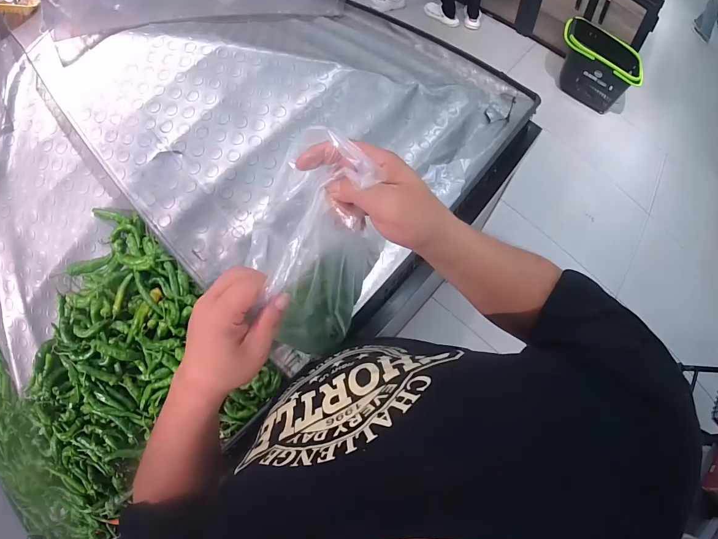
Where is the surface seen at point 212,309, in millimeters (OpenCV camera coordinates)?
(-132, 39, 326)

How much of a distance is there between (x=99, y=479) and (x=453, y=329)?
4.554 feet

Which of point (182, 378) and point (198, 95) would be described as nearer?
point (182, 378)

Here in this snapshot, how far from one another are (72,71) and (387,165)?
0.616 metres

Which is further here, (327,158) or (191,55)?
(191,55)

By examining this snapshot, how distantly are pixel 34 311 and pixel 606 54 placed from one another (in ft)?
8.704

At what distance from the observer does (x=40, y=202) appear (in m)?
0.459

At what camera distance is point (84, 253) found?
1.649 ft

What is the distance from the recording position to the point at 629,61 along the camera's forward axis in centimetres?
154.3

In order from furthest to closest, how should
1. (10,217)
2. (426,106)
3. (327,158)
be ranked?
(426,106), (10,217), (327,158)

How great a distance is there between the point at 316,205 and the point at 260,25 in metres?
0.658

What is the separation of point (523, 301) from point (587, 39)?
2.195m

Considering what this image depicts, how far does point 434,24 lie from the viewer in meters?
2.122

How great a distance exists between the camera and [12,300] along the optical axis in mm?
446

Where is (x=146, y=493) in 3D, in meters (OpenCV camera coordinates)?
(-0.233, 0.264, 0.326)

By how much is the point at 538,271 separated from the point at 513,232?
4.635 ft

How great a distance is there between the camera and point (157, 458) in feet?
1.099

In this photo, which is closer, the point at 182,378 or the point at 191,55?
the point at 182,378

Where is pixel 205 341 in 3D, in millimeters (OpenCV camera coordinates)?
(-142, 70, 329)

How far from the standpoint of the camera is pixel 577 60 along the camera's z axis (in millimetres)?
1605

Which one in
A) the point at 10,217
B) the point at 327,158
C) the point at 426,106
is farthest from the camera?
the point at 426,106

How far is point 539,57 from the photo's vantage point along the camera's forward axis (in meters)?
1.962

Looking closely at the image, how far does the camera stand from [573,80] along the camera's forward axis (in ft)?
5.919
